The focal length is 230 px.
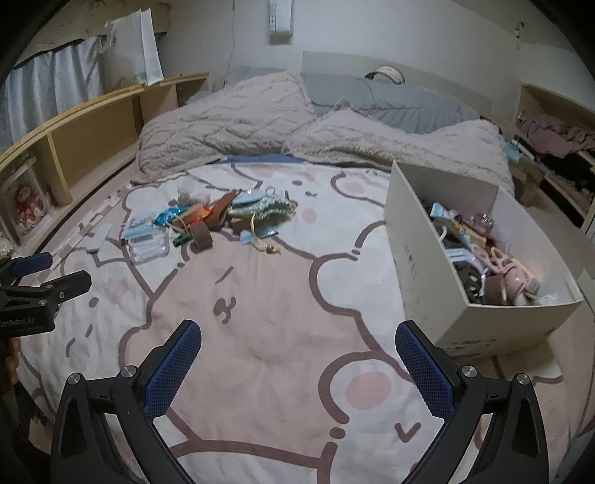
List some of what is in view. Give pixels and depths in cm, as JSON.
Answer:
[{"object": "pillows", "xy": [231, 119], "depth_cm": 62.4}]

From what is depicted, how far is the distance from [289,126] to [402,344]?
755mm

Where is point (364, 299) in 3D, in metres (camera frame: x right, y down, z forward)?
(0.083, 0.056, 0.279)

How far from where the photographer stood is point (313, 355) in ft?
0.74

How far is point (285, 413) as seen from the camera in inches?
7.03

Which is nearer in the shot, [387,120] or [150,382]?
[150,382]

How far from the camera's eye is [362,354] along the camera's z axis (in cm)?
22.4

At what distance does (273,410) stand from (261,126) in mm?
742

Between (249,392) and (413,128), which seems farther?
(413,128)

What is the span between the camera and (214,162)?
1.981 ft

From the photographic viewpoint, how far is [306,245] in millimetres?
353

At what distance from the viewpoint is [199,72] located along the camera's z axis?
3.108 ft

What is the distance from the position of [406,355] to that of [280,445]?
0.497 ft

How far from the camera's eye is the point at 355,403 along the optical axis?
0.18 m

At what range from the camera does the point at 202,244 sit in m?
0.34

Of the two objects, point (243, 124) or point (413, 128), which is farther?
point (413, 128)

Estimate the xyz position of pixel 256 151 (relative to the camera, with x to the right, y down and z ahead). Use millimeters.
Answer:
(-136, -326, 659)

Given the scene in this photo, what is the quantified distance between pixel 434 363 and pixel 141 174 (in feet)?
2.31
